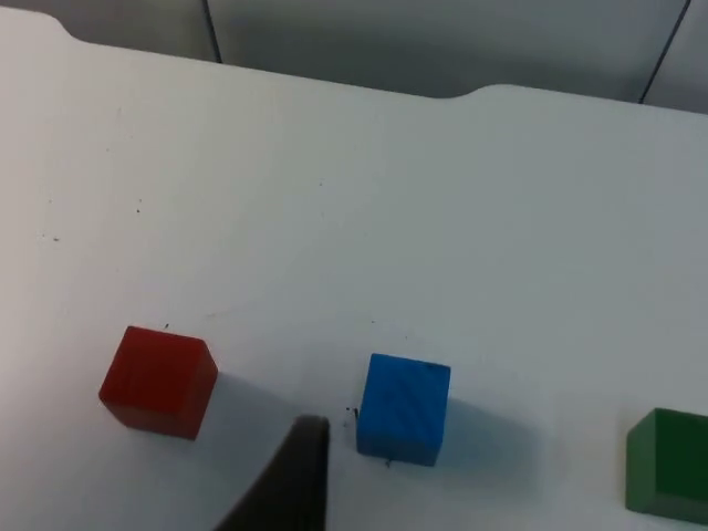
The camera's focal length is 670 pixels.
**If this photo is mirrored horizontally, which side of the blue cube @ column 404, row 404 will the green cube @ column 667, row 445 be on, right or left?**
Left.

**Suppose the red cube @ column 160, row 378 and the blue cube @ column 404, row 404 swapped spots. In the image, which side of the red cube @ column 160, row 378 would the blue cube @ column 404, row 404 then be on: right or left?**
Left.

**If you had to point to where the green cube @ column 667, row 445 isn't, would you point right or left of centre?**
Left.

